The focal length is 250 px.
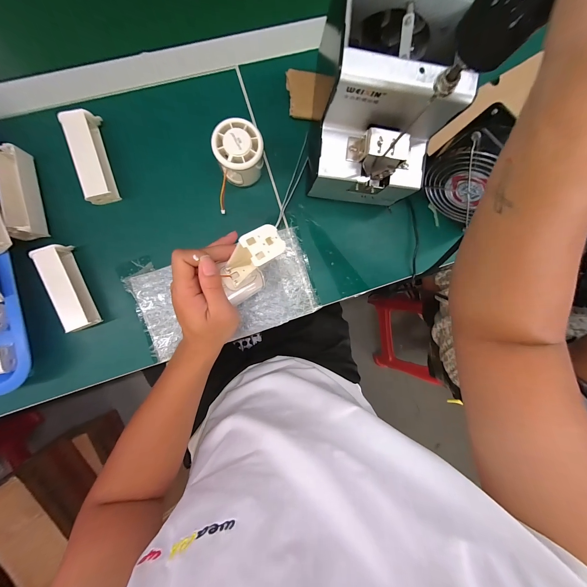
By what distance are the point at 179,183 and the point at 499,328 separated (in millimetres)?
403

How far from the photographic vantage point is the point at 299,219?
0.352 meters

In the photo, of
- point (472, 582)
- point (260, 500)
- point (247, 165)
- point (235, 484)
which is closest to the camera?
point (472, 582)

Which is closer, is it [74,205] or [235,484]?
[235,484]

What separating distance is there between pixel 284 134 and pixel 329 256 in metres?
0.178

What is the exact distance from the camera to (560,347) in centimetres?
22.0

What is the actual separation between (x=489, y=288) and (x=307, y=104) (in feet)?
1.034

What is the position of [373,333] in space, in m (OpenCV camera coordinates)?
(0.336, 0.166, 1.050)

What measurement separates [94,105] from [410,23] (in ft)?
1.167

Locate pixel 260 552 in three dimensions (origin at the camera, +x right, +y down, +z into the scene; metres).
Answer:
(-0.025, 0.191, 0.185)

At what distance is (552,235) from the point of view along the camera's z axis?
168mm

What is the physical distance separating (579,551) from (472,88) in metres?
0.349

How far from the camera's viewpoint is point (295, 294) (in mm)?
351

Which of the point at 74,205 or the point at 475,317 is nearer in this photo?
the point at 475,317

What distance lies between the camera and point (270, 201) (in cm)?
34.8

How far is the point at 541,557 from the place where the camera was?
14.9cm

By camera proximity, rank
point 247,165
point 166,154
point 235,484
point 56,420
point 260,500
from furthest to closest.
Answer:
point 56,420 → point 166,154 → point 247,165 → point 235,484 → point 260,500

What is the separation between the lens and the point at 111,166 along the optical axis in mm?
325

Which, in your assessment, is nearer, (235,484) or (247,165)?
(235,484)

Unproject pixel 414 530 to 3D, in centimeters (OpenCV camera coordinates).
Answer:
(8.5, 16.7, 17.6)

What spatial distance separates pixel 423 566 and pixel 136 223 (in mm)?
435

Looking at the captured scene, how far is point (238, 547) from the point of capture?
191mm

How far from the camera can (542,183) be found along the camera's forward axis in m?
0.142
